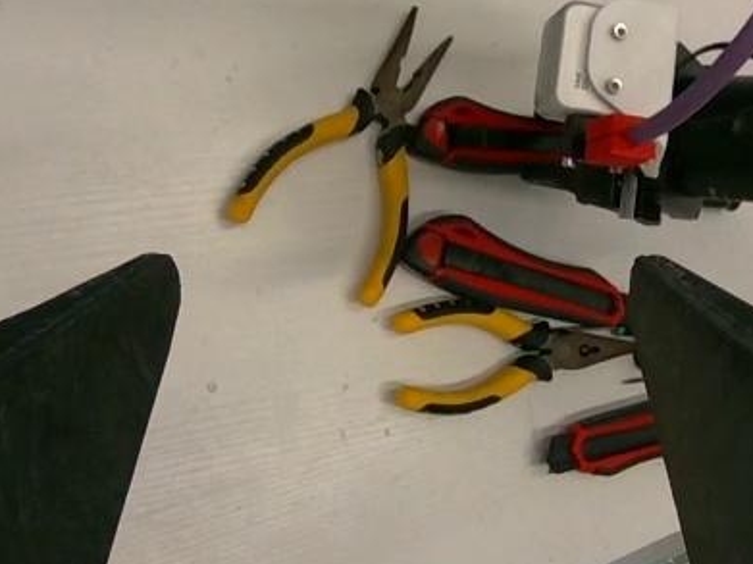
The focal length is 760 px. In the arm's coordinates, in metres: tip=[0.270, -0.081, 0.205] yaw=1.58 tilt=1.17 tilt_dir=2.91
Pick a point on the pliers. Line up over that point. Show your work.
Pliers: at (355, 124)
Going straight down, the gripper lands at: (176, 317)
Error right in the picture ≈ 0.078 m
Error up in the picture ≈ 0.096 m
Picture right, in the arm's axes = (cos(yaw), sin(yaw)) = (cos(1.58), sin(1.58)) = (-0.009, 1.000)
Picture up, in the arm's axes = (-sin(yaw), cos(yaw)) = (-1.000, -0.009)
Move = error right × picture right + error up × picture up = 0.078 × (-0.009, 1.000) + 0.096 × (-1.000, -0.009) = (-0.097, 0.077) m
Goal = tip + move = (0.270, -0.081) + (-0.097, 0.077) = (0.173, -0.004) m
Distance to move = √((-0.097)² + 0.077²) = 0.124 m
Lined up to begin with (within 0.02 m)? 0.124 ≥ 0.02, so no
